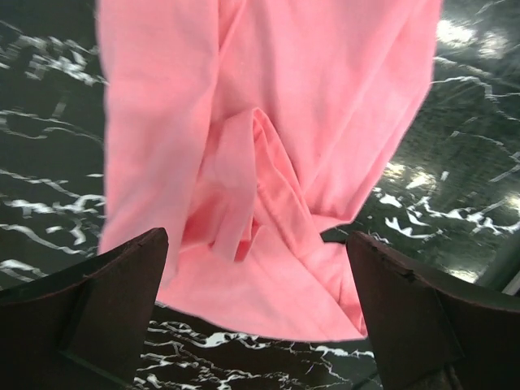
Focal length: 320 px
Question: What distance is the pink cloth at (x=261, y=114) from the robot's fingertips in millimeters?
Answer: Around 77 millimeters, I'd say.

